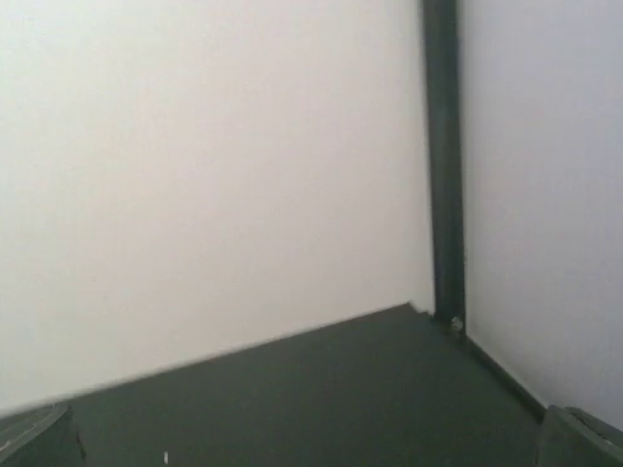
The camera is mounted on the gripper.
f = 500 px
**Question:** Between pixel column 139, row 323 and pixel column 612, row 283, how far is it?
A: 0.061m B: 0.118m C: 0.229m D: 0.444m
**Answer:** D

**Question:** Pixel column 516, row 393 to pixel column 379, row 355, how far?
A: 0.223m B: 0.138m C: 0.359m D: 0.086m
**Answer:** B

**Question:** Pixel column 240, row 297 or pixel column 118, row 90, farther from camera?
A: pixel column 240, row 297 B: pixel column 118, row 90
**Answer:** A

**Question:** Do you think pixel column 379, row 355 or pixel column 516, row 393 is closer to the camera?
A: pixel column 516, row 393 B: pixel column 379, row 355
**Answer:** A

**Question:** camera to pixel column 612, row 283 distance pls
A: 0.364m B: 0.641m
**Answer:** A

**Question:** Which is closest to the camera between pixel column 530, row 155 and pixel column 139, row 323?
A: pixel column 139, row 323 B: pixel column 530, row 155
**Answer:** B

